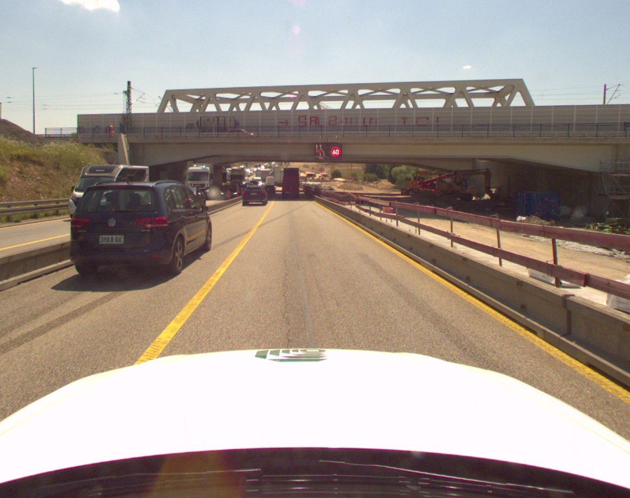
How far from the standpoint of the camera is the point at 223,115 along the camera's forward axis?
58791 millimetres

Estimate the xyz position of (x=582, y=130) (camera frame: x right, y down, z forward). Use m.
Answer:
(31.41, -13.92, 52.05)

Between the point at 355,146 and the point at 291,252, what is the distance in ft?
122

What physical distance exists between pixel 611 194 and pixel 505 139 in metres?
10.5

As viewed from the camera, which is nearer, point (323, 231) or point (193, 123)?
point (323, 231)

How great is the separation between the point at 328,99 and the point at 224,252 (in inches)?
2417

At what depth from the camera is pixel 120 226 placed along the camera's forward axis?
6.07 meters

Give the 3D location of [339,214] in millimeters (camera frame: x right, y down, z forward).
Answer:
(1163, -1779, 22176)

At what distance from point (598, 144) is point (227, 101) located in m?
52.0

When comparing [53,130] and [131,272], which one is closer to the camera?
[131,272]

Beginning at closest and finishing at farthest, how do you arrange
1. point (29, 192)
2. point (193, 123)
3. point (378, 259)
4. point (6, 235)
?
point (378, 259) < point (6, 235) < point (29, 192) < point (193, 123)

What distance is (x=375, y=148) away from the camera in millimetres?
44992

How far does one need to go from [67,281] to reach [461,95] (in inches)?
2613

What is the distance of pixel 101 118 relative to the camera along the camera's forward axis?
62024 mm

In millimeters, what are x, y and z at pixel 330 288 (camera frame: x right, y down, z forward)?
(202, 564, 6598)

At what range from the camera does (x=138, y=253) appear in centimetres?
615

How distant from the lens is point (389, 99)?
65.2 m

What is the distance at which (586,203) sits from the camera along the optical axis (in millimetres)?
46087

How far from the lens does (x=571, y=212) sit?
148 feet

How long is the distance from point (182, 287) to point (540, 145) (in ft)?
145

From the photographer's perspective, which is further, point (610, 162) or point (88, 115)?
point (88, 115)

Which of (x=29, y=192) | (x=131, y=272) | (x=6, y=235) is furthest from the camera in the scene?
(x=29, y=192)

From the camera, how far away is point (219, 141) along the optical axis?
45999 mm
